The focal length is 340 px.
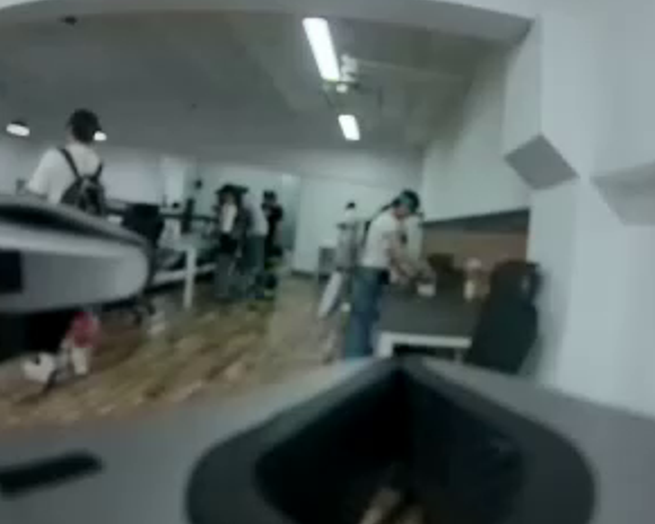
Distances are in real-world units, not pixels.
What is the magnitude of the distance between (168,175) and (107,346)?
13.641 ft

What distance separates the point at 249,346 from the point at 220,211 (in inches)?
80.96

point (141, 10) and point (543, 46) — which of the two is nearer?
point (543, 46)

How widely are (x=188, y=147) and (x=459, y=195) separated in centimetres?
504.5

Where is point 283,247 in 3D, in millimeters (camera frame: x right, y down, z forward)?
(-822, -263, 6452)

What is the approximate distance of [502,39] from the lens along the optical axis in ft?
3.764

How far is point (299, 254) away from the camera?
6478 millimetres

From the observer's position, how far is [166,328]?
3448mm

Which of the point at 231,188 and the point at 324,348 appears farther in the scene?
the point at 231,188

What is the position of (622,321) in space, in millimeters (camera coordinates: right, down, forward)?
(941, 243, 870)

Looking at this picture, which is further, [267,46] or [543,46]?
[267,46]

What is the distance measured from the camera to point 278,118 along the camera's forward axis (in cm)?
589.2

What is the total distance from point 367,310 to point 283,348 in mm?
1136

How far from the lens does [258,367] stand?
2.882 m

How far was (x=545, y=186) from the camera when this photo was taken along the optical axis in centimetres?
114.9

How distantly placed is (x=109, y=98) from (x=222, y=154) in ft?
9.487

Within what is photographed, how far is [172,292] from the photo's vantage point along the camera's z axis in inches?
187.52

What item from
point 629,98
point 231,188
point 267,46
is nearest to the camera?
point 629,98

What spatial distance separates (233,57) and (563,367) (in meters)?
5.072

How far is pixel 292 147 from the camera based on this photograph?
5960 mm

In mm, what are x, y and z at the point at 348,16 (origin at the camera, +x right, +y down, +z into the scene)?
(53, -1061, 1251)

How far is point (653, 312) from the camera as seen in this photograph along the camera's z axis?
0.724 meters

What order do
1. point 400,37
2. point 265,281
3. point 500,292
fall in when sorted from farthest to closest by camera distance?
point 265,281 > point 400,37 > point 500,292
